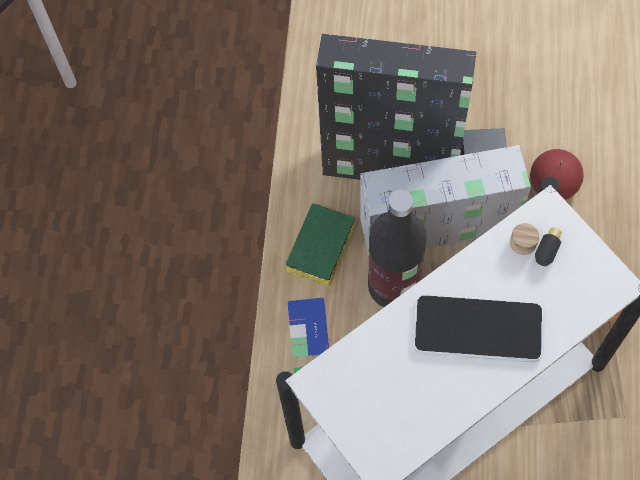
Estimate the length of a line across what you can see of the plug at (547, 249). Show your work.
Physical span ≈ 4.9 cm
Edges: (541, 264), (557, 228)
Span in pixels = √((557 - 541)² + (264 - 228)²) = 39 px
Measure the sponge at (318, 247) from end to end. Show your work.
Physical span ≈ 11.0 cm
Edges: (306, 278), (334, 211)
Span in pixels = √((334 - 306)² + (278 - 211)²) = 73 px
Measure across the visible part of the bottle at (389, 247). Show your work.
Physical span ≈ 7.4 cm
Edges: (369, 247), (424, 249)
Span in pixels = √((424 - 369)² + (249 - 247)²) = 55 px
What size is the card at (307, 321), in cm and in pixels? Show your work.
Physical span ≈ 8.4 cm
Edges: (305, 299), (311, 355)
Span in pixels = √((311 - 305)² + (355 - 299)²) = 56 px
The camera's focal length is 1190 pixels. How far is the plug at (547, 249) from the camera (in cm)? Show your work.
Distance = focal length · physical span / span in pixels = 1190 · 4.9 / 39 = 149.5 cm
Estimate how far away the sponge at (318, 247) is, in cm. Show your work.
Distance = focal length · physical span / span in pixels = 1190 · 11.0 / 73 = 179.3 cm
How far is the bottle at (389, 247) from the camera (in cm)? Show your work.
Distance = focal length · physical span / span in pixels = 1190 · 7.4 / 55 = 160.1 cm
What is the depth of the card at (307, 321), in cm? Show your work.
Distance = focal length · physical span / span in pixels = 1190 · 8.4 / 56 = 178.5 cm
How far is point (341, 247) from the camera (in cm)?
173.5
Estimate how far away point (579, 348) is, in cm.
168.6
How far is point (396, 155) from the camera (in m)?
1.715
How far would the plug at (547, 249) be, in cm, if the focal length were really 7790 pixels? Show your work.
Distance = focal length · physical span / span in pixels = 7790 · 4.9 / 39 = 978.7 cm
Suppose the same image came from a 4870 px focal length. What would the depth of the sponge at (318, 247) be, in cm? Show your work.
Distance = focal length · physical span / span in pixels = 4870 · 11.0 / 73 = 733.8 cm
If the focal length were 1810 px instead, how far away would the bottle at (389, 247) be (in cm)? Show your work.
Distance = focal length · physical span / span in pixels = 1810 · 7.4 / 55 = 243.5 cm
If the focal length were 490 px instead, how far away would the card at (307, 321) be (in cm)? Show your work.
Distance = focal length · physical span / span in pixels = 490 · 8.4 / 56 = 73.5 cm
